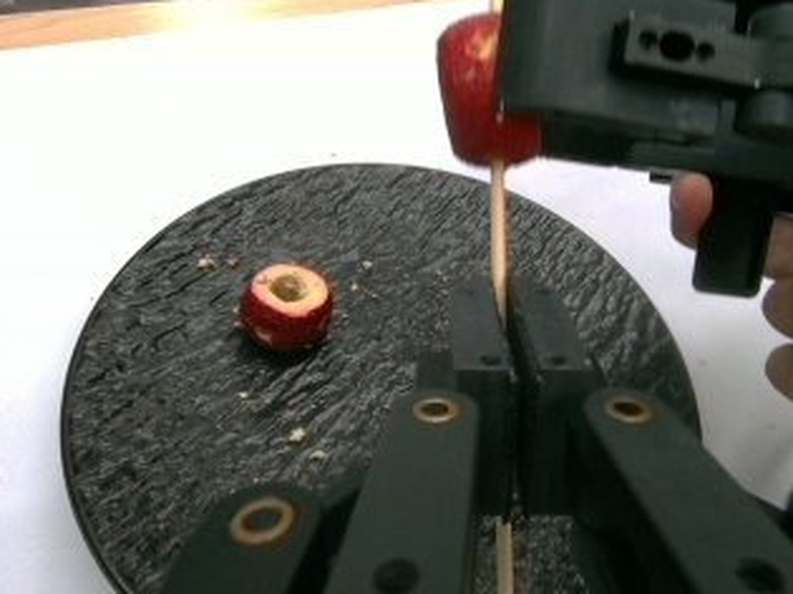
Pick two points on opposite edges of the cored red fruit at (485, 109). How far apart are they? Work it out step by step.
True size ≈ 2.4 cm
Endpoints: (457, 23), (503, 162)
Size in pixels = √((503 - 457)² + (162 - 23)²) = 146 px
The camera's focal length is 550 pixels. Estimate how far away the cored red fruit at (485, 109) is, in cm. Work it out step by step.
Depth = focal length · true size / size in pixels = 550 · 2.4 / 146 = 9.0 cm
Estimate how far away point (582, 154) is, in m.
0.14
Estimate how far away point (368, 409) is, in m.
0.19
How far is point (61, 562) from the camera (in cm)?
14.8
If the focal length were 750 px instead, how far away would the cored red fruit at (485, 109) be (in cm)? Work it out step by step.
Depth = focal length · true size / size in pixels = 750 · 2.4 / 146 = 12.3 cm
